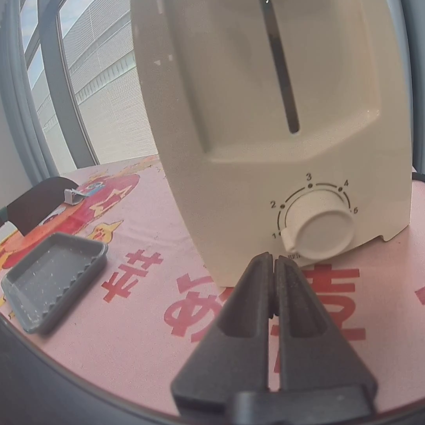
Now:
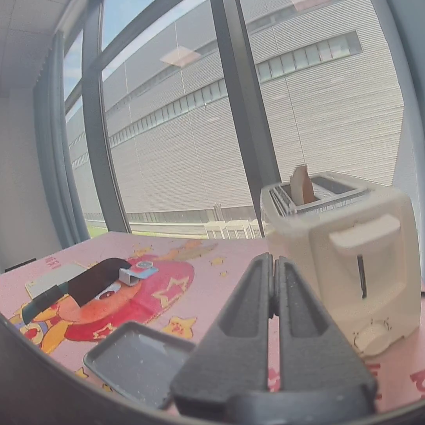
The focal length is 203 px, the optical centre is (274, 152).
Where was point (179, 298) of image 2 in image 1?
[114, 205]
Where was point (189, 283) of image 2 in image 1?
[129, 190]
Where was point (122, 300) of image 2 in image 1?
[61, 219]
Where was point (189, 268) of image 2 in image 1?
[136, 178]
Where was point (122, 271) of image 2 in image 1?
[66, 192]
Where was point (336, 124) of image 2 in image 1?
hidden
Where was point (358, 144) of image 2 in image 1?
hidden
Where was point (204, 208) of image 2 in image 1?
hidden
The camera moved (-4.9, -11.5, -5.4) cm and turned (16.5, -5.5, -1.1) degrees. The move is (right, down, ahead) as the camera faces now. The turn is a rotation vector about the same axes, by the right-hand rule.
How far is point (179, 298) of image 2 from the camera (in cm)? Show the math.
Same point in image 1: (114, 205)
Lens distortion: too large to triangulate
Depth by eye ≈ 29.6 cm
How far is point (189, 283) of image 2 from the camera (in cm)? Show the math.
Same point in image 1: (129, 190)
Lens distortion: too large to triangulate
Depth by eye ≈ 34.2 cm
